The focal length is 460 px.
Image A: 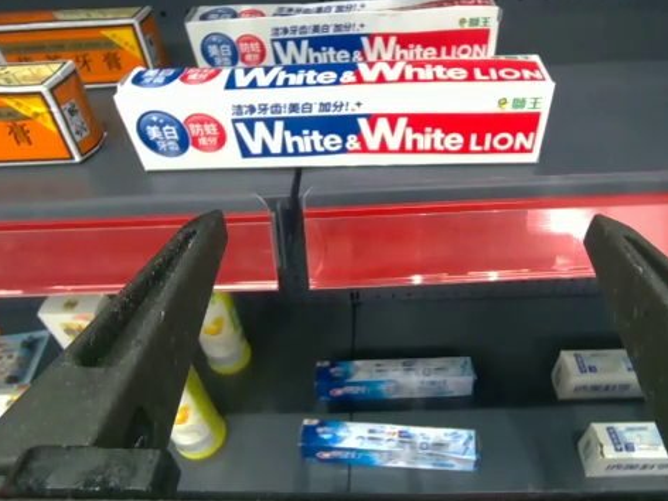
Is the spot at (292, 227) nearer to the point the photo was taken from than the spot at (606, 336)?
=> yes
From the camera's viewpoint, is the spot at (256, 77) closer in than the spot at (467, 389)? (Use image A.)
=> yes
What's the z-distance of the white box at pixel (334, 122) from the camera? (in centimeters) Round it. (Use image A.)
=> About 23 cm.
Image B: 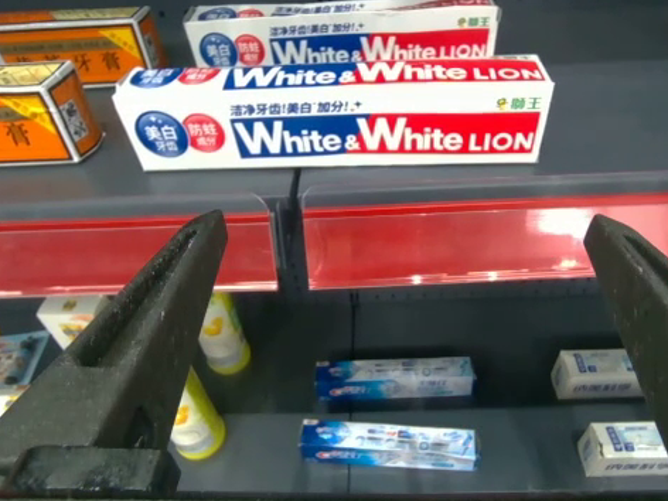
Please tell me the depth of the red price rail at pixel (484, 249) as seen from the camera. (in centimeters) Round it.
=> It's 22 cm away.
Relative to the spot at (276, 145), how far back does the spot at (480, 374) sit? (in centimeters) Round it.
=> It's 37 cm deeper.
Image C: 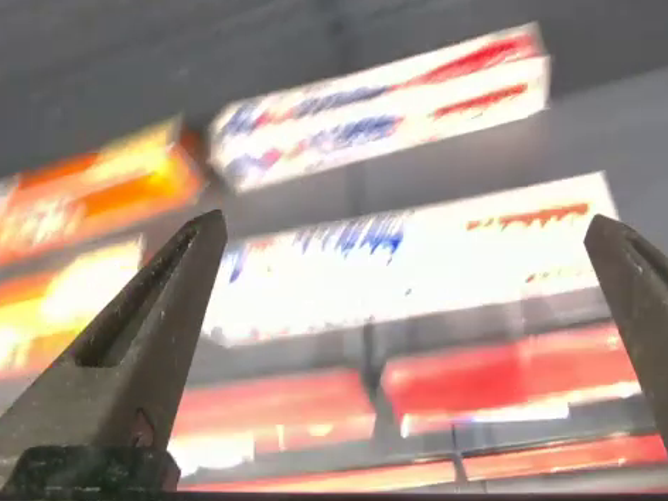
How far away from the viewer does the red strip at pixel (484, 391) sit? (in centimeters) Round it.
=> Roughly 23 cm.
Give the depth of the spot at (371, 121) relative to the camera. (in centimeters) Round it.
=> Its depth is about 29 cm.
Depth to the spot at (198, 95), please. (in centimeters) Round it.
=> Around 40 cm.
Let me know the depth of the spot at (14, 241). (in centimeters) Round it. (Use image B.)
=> Roughly 24 cm from the viewpoint.
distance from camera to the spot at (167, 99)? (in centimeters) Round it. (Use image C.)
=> Somewhere near 41 cm.
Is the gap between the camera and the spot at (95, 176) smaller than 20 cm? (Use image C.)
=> no
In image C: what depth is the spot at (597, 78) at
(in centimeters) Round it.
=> 28 cm or so.
